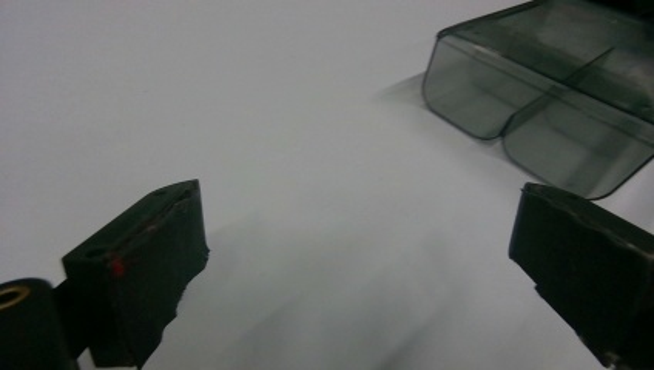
depth margin point (415, 151) over point (380, 319)	0.069 metres
camera depth of the box at (542, 100)	0.172 metres
which farther point (435, 353) vs point (124, 113)	point (124, 113)
